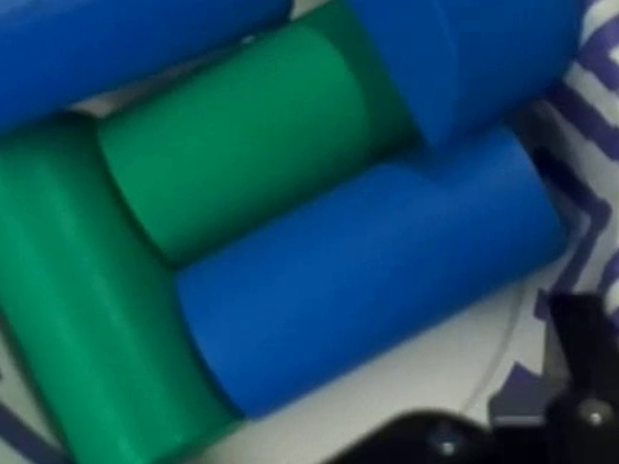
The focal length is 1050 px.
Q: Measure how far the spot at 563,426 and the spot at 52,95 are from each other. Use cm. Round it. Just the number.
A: 10
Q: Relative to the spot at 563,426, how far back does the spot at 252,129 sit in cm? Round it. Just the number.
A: 6
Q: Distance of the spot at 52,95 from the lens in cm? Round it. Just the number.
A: 18
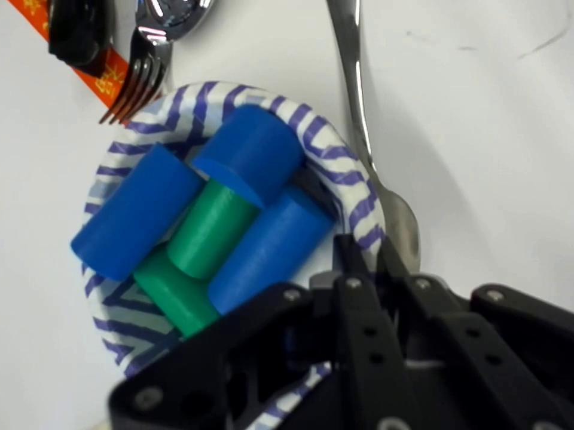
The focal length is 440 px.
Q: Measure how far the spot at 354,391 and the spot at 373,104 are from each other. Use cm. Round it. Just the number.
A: 16
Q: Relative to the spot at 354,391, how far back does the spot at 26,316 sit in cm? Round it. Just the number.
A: 20
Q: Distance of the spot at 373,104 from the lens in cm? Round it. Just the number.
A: 21
